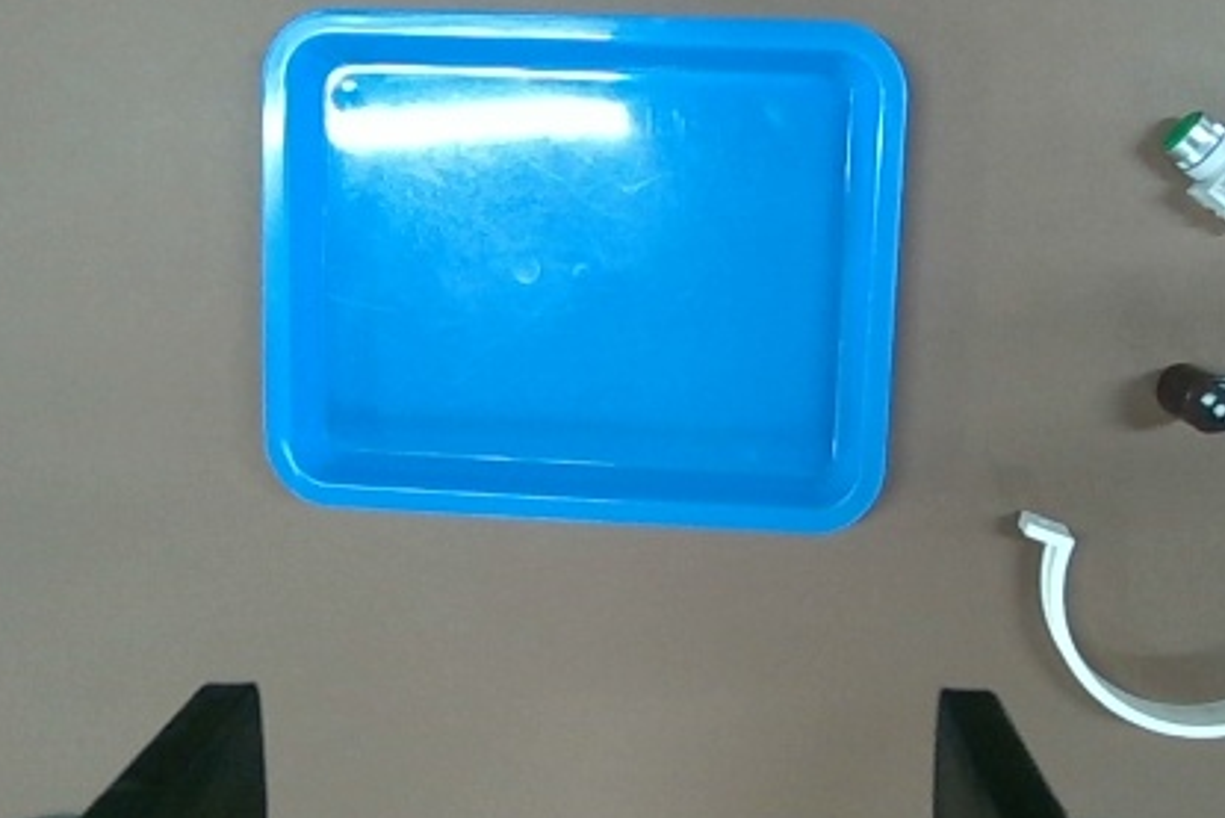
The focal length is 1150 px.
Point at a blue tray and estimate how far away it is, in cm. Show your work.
Location: (580, 252)
Edges: (265, 251), (896, 280)
Size in pixels = √((896 - 265)² + (280 - 251)²) = 632 px
Physical size ≈ 33.1 cm
Depth = focal length × physical size / size in pixels = 1150 × 33.1 / 632 = 60.2 cm
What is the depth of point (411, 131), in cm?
61.7
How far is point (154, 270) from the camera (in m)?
0.633
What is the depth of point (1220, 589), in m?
0.618
